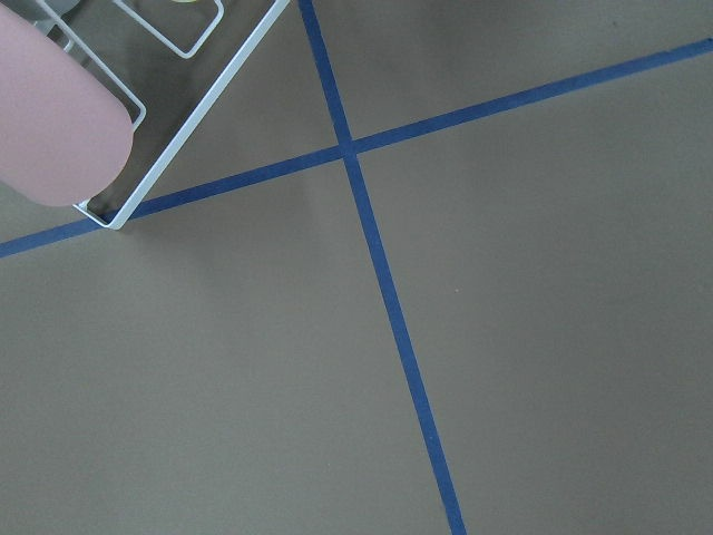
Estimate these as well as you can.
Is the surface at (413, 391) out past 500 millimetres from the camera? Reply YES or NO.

NO

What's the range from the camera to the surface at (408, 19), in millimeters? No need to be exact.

It's about 366 millimetres away.

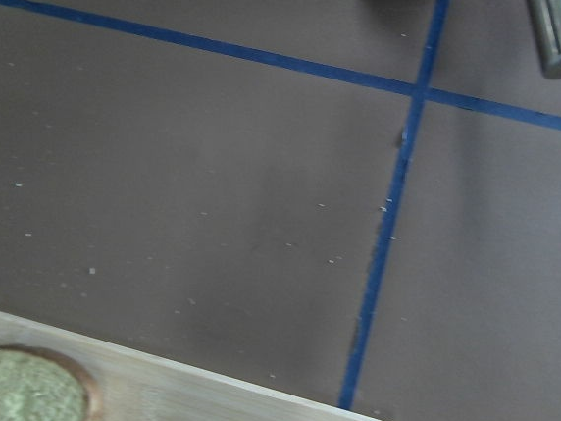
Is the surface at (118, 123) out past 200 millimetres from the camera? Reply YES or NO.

YES

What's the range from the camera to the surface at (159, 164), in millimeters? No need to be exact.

It's about 368 millimetres away.

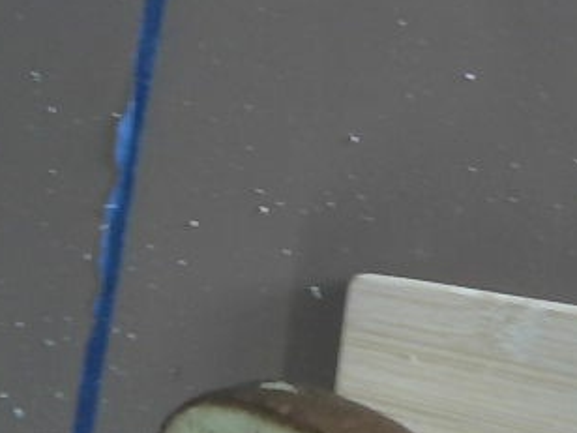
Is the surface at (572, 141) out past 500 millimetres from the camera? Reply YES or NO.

NO

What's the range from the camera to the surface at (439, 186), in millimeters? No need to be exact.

It's about 277 millimetres away.

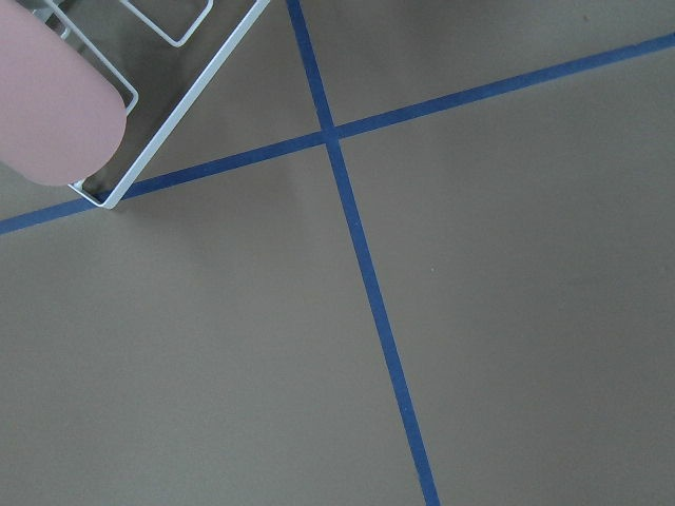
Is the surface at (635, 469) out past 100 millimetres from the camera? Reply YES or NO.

YES

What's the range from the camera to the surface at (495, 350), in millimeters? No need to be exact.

It's about 354 millimetres away.

